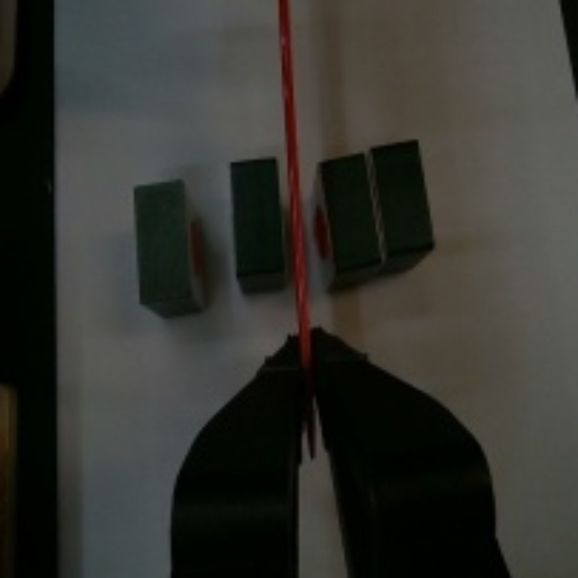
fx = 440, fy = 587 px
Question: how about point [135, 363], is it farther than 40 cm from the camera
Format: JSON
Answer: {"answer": false}

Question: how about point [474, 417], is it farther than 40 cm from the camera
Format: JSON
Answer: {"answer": false}

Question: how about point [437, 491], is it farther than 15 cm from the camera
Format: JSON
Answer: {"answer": false}

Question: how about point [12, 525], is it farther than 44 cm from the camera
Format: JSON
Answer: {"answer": false}

